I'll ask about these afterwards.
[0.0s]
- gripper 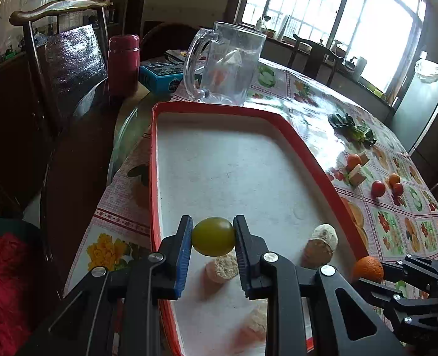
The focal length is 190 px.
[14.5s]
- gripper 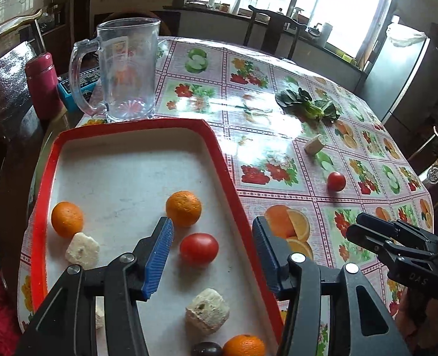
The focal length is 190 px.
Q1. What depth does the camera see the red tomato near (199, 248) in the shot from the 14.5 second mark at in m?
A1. 0.150 m

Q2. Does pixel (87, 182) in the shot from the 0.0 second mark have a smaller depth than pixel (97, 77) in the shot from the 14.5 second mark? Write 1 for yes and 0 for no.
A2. 1

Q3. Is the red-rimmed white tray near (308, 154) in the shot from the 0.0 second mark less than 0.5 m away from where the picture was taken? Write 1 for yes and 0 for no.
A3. 1

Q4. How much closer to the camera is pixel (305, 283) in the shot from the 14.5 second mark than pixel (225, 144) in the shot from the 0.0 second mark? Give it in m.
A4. 0.190 m

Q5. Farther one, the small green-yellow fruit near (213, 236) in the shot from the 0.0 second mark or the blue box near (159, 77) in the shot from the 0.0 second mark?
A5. The blue box

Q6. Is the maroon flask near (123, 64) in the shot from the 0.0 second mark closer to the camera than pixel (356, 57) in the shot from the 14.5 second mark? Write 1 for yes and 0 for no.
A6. 1

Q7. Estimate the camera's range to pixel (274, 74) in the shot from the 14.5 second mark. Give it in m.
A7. 0.413 m

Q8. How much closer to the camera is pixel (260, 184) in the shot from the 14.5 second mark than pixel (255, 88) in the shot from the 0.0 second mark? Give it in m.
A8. 0.152 m

